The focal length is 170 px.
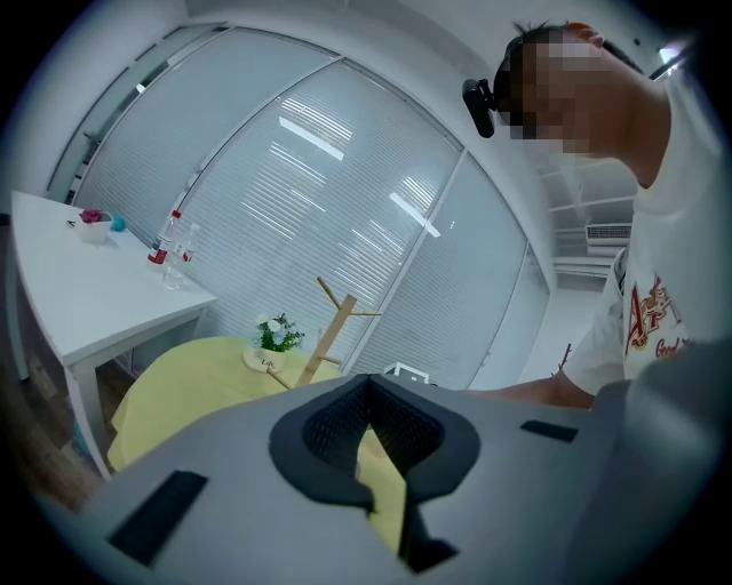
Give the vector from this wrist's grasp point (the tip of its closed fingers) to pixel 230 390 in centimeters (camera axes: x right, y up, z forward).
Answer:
(-32.5, -18.0, 20.2)

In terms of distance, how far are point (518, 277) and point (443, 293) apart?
0.982 metres

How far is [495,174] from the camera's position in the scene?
1059 mm

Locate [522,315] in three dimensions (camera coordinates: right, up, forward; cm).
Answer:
(156.3, -24.6, 137.0)

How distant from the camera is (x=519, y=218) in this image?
1205 millimetres

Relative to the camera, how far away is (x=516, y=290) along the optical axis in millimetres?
1272

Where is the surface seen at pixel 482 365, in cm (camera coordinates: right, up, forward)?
(95.8, -60.8, 120.1)

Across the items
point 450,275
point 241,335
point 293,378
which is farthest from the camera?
point 450,275

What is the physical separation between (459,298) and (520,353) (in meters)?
1.373

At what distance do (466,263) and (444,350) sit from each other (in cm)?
58.1

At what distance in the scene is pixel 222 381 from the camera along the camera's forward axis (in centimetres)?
31.9

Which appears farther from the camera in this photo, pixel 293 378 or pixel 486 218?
pixel 486 218

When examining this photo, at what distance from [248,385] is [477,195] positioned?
5.166 feet

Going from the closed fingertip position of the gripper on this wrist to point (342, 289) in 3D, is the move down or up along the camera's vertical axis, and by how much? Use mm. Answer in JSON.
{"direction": "up", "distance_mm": 61}

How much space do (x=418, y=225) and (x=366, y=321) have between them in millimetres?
584

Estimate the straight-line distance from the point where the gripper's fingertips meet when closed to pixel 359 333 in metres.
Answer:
0.751

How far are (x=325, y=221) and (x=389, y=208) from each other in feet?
1.090

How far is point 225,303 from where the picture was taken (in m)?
0.639

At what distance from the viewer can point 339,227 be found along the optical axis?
2.499 feet

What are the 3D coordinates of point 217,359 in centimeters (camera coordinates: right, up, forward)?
(-40.6, -18.8, 37.2)

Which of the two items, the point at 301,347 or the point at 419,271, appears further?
the point at 419,271

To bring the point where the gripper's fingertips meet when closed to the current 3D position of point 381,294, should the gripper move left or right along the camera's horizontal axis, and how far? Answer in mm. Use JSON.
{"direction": "right", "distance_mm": 72}

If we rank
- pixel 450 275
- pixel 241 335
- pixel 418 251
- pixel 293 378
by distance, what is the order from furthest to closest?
1. pixel 450 275
2. pixel 418 251
3. pixel 241 335
4. pixel 293 378

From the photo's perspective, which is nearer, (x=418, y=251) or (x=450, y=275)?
(x=418, y=251)

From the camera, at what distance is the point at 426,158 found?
861mm

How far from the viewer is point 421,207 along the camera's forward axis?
883 mm

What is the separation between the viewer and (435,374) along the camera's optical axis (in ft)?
3.387
